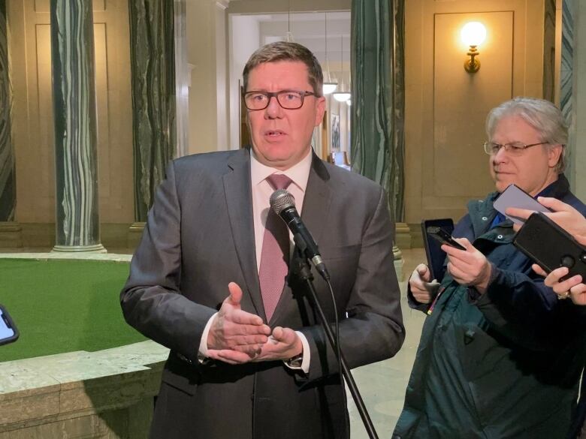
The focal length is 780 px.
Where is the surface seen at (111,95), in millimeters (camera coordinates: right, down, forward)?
(-2855, -1951, 12273)

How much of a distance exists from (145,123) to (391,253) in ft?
32.8

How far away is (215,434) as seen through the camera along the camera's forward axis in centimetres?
208

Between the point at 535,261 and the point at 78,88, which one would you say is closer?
the point at 535,261

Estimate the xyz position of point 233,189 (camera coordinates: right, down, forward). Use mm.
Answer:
(-165, -83, 2150)

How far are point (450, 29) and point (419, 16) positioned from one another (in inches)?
19.9

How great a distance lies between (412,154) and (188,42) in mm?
5151

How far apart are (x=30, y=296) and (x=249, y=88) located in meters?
3.65

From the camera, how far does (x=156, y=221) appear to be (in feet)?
6.96

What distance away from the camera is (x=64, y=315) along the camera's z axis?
4.62 m

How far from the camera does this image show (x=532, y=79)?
1173cm

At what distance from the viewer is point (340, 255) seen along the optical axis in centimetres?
211

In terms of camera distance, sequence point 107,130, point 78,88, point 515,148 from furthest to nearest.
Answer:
point 107,130 → point 78,88 → point 515,148

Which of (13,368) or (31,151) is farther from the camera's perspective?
(31,151)

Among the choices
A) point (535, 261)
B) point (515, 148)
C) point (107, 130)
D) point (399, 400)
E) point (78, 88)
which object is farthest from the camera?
point (107, 130)

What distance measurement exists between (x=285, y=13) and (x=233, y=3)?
1030 millimetres

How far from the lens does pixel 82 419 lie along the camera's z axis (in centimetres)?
321

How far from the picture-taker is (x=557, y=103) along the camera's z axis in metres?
10.5

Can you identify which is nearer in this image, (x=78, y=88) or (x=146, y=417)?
(x=146, y=417)

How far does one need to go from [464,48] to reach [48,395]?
32.7ft

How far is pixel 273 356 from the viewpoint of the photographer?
1.91 meters

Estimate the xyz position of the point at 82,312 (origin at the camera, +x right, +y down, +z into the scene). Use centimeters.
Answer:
(-127, 56, 472)

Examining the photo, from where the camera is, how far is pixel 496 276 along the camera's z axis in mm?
2287
